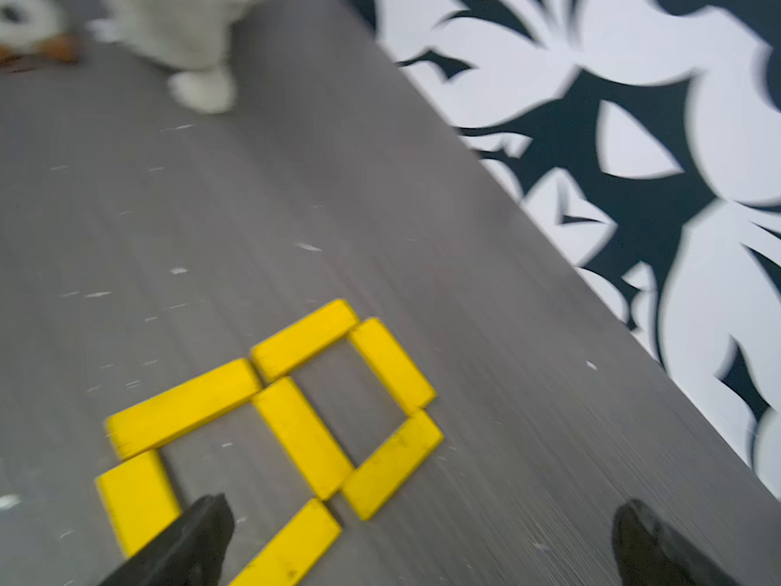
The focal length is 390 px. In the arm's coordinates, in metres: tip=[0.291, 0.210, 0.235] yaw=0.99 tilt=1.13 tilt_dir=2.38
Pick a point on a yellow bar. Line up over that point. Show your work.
Yellow bar: at (291, 553)
Going straight down, the gripper lands at: (321, 570)
Error right in the image ~ -0.022 m
Error up in the image ~ 0.007 m
Image right, in the arm's axes = (cos(yaw), sin(yaw)) = (cos(0.99), sin(0.99)) = (0.549, 0.836)
Image up, in the arm's axes = (-sin(yaw), cos(yaw)) = (-0.836, 0.549)
Move = error right * image right + error up * image up = -0.022 * (0.549, 0.836) + 0.007 * (-0.836, 0.549) = (-0.018, -0.015) m
Target = tip + move = (0.291, 0.210) + (-0.018, -0.015) = (0.273, 0.195) m
Distance to move = sqrt((-0.018)**2 + (-0.015)**2) = 0.023 m
Lined up before moving (within 0.02 m)? 0.023 >= 0.02, so no
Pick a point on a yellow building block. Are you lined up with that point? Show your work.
Yellow building block: at (303, 433)
Going straight down, the gripper lands at: (321, 570)
Error right in the image ~ -0.030 m
Error up in the image ~ 0.078 m
Image right, in the arm's axes = (cos(yaw), sin(yaw)) = (cos(0.99), sin(0.99)) = (0.549, 0.836)
Image up, in the arm's axes = (-sin(yaw), cos(yaw)) = (-0.836, 0.549)
Move = error right * image right + error up * image up = -0.030 * (0.549, 0.836) + 0.078 * (-0.836, 0.549) = (-0.082, 0.018) m
Target = tip + move = (0.291, 0.210) + (-0.082, 0.018) = (0.209, 0.228) m
Distance to move = sqrt((-0.082)**2 + 0.018**2) = 0.084 m
Lined up (within 0.02 m)? 0.084 >= 0.02, so no
